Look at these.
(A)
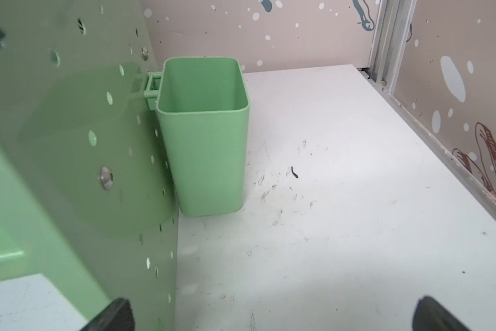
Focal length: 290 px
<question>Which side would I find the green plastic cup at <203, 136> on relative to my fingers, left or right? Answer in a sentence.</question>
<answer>I'd say left.</answer>
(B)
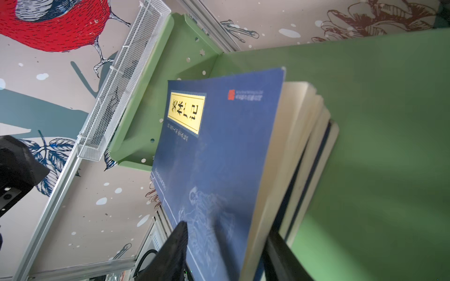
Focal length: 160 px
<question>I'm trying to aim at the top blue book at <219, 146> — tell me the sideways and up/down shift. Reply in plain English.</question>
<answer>Needs 0.00 meters left and 0.04 meters up to point at the top blue book at <219, 146>.</answer>
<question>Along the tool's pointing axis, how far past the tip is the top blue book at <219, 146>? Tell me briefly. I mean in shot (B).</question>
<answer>0.03 meters from the fingertips.</answer>
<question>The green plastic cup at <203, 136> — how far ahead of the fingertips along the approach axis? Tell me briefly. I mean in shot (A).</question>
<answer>Estimated 0.11 meters.</answer>
